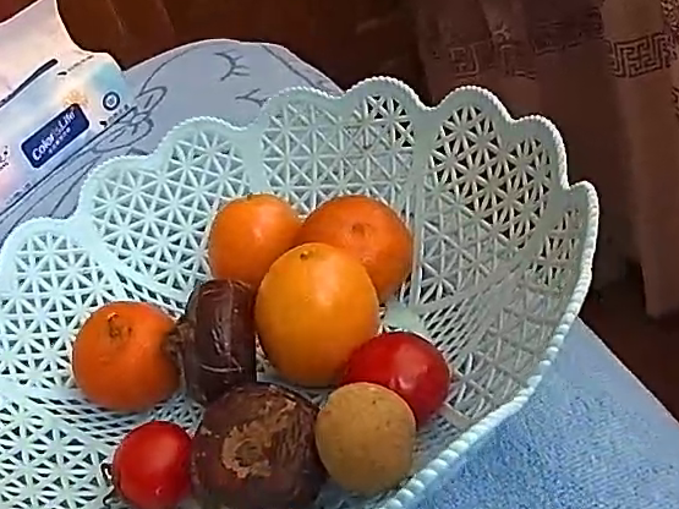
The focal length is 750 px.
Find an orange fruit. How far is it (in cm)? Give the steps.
Pixel: (313, 302)
Edges: (272, 362), (356, 259)
Size in the image = √((356 - 272)² + (362 - 259)²) = 133 px
True size ≈ 3.8 cm
Distance = focal length × true size / size in the image = 750 × 3.8 / 133 = 21.4 cm
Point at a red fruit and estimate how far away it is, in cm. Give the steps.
Pixel: (401, 362)
Edges: (361, 346), (446, 397)
Size in the image = √((446 - 361)² + (397 - 346)²) = 99 px
True size ≈ 2.7 cm
Distance = focal length × true size / size in the image = 750 × 2.7 / 99 = 20.5 cm
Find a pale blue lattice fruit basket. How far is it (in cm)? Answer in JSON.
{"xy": [14, 452], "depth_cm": 20.9}
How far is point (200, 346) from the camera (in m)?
0.210
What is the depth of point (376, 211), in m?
0.244
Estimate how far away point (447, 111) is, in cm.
25.6
